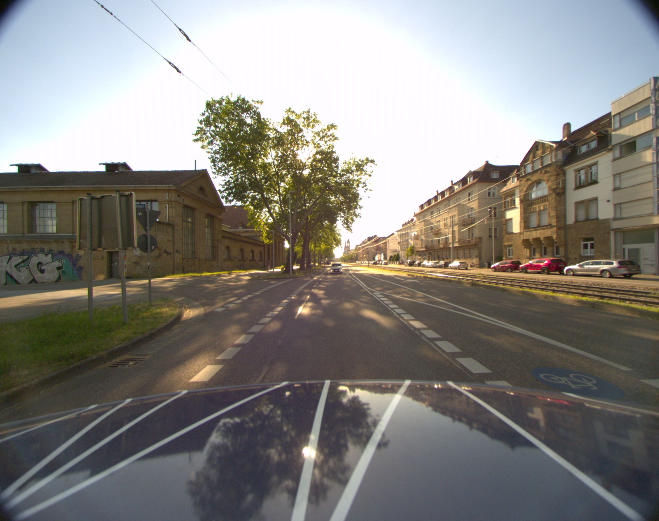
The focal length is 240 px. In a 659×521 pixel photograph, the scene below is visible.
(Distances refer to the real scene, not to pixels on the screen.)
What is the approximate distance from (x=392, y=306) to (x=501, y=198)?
46.6 m

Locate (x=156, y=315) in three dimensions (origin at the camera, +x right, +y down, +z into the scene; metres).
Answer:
(-4.80, 1.52, 6.52)

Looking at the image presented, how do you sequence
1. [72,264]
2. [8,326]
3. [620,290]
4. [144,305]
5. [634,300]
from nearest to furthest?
[8,326]
[144,305]
[634,300]
[620,290]
[72,264]

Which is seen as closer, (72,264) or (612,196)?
(72,264)

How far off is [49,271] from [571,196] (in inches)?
1902

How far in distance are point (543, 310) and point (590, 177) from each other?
3285 cm

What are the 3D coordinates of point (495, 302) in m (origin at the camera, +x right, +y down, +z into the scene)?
(5.75, 1.44, 8.26)

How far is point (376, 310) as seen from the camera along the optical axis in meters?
7.50

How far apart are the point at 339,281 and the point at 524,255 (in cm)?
3015

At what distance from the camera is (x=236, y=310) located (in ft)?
26.0

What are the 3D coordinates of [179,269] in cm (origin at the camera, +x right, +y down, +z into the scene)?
(-1381, 87, 2164)

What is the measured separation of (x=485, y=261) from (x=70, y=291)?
5088 centimetres

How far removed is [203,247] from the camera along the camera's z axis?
25.9 m

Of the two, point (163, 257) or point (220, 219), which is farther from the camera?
point (220, 219)

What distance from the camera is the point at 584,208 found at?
25.1 meters

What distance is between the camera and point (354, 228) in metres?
38.0

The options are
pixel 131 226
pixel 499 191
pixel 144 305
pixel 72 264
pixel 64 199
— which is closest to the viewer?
pixel 131 226

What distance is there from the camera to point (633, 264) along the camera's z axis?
18.2 metres

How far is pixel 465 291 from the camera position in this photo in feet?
36.0

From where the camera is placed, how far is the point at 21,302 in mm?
7831

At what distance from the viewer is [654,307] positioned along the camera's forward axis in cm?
812

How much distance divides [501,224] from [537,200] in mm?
13882
